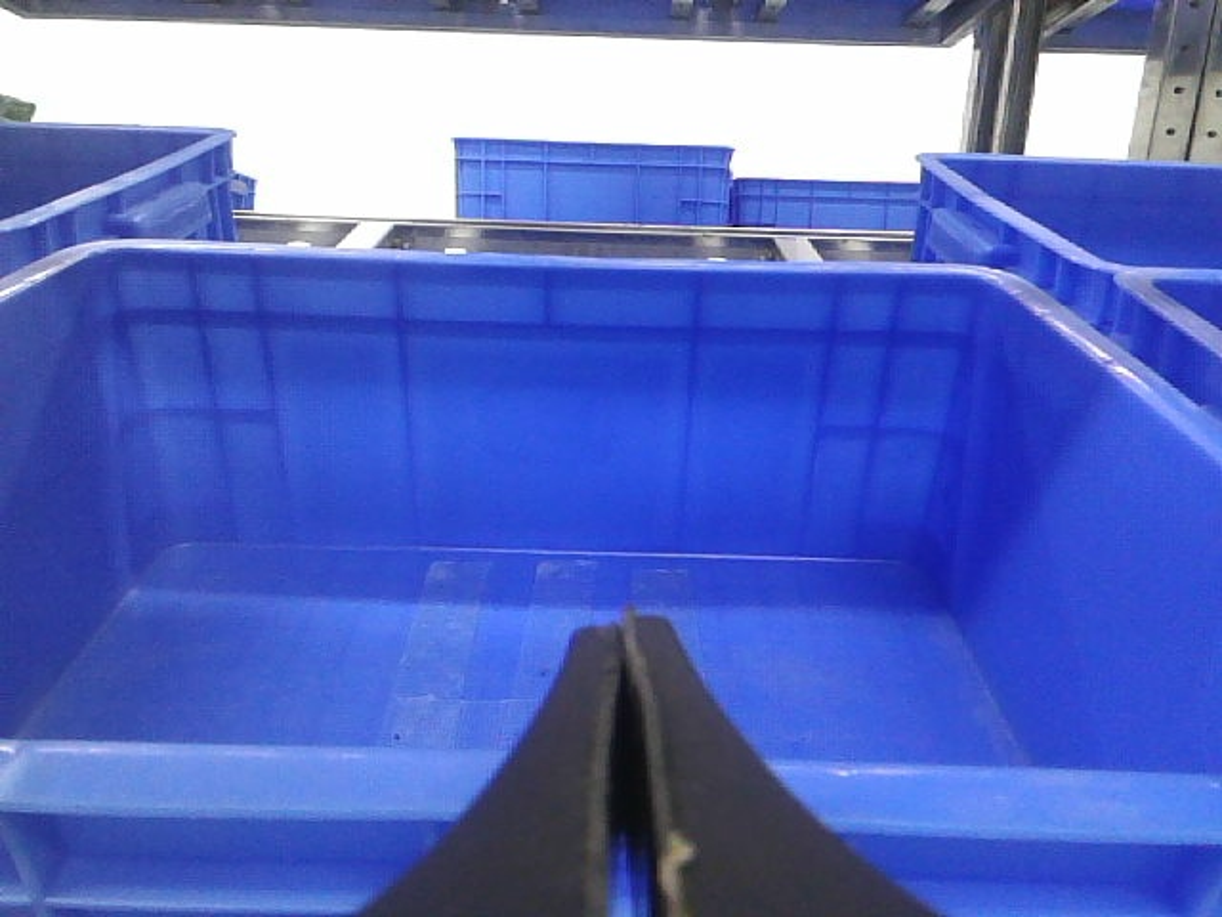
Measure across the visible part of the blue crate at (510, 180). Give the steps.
Physical size ≈ 43.2 cm
Edges: (457, 177), (730, 187)
Size in the image = √((730 - 457)² + (187 - 177)²) = 273 px
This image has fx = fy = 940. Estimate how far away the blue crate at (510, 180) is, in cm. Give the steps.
Distance from the camera = focal length · physical size / size in the image = 940 · 43.2 / 273 = 148.7 cm
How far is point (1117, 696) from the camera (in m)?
0.323
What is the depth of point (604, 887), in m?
0.064
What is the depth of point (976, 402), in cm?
44.2
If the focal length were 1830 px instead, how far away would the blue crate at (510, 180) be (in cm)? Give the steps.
Distance from the camera = focal length · physical size / size in the image = 1830 · 43.2 / 273 = 289.6 cm
